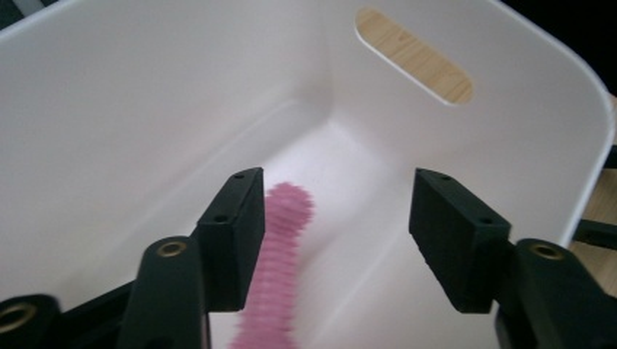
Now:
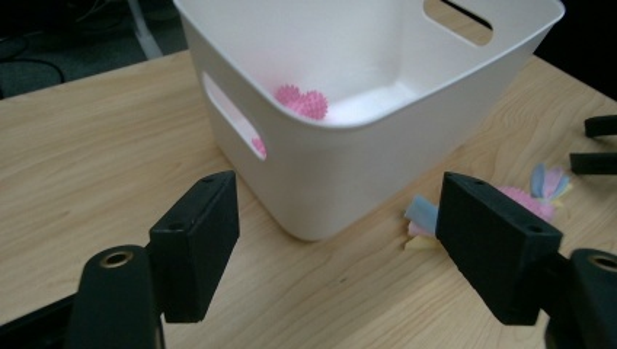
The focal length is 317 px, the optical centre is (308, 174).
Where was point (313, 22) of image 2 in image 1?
[170, 85]
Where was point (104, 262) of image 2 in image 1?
on the gripper
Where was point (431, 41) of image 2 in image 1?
[375, 77]
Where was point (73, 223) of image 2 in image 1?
out of view
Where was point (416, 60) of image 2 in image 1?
[356, 96]
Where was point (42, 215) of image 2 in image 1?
out of view
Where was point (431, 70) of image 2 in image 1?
[379, 114]
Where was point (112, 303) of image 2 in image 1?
on the gripper
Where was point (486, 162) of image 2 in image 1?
hidden
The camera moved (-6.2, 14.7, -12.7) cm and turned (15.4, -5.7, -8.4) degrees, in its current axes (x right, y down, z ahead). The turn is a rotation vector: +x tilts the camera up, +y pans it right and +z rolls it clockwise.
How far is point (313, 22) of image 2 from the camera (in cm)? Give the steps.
Same point in image 1: (170, 85)
Lens distortion: small
Without the rotation = (170, 85) rotated by (-15.4, 5.7, 8.4) degrees = (218, 158)
Parallax in y = 158 - 22 = 136 px
Pixels from centre = 158 - 174 = -16 px
Depth = (focal length * move down - pixels from centre * move ahead) / parallax = (317 * 14.7 - (-16) * (-12.7)) / 136 = (4659.9 - 203.2) / 136 = 4456.7 / 136 = 32.8 cm
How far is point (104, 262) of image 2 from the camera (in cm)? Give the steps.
Same point in image 1: it moves with the camera, so can't triangulate
Estimated depth: about 6.3 cm
